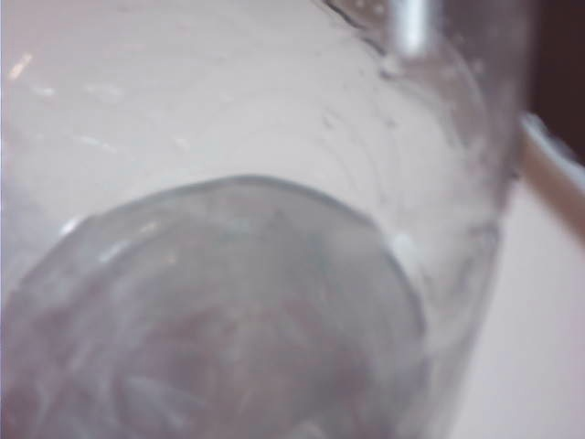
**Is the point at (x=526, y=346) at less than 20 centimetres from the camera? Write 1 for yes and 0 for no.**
0

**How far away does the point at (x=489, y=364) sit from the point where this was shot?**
28.9 centimetres

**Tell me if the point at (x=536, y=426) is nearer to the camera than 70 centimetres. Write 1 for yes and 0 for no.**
1

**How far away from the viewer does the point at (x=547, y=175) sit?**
53.7 centimetres

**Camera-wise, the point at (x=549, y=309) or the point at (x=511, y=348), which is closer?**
the point at (x=511, y=348)

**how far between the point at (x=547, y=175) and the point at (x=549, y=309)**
23.4 centimetres

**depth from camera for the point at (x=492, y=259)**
35.9 centimetres

